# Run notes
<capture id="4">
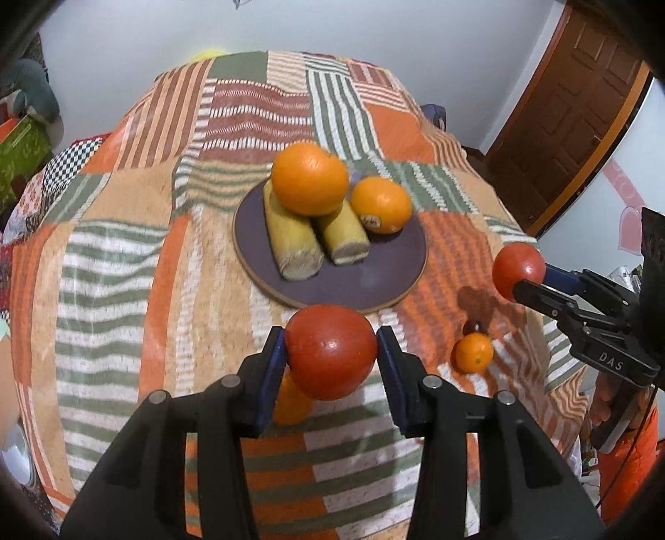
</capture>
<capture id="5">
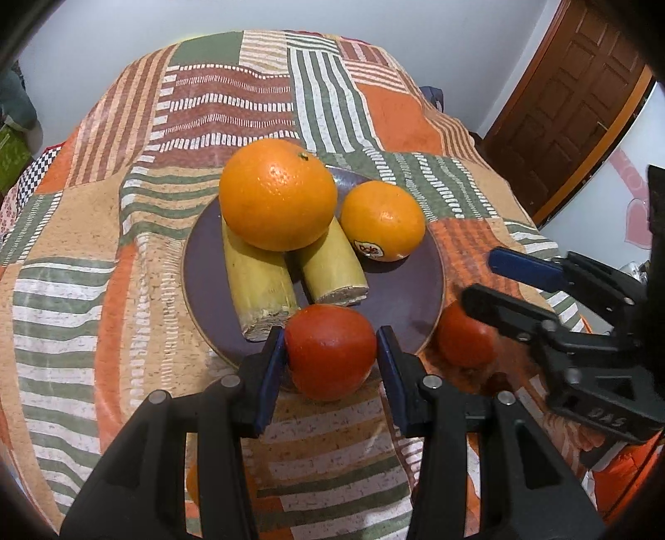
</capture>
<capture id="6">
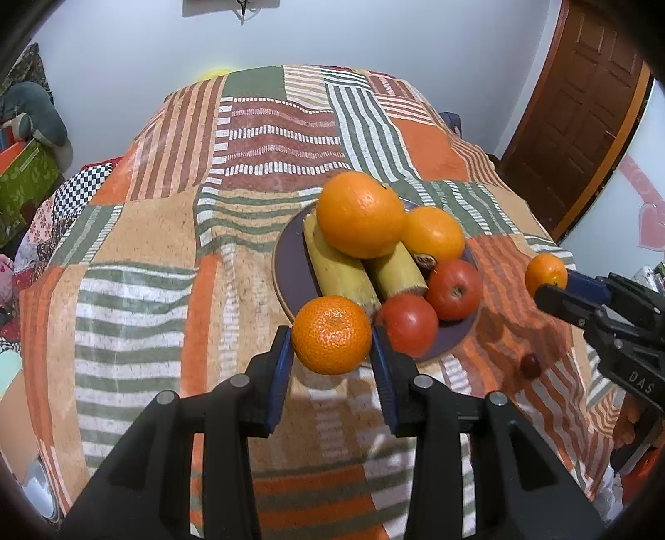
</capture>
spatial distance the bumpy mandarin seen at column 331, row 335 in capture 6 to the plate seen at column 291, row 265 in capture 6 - 12 cm.
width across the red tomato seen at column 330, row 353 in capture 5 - 4 cm.
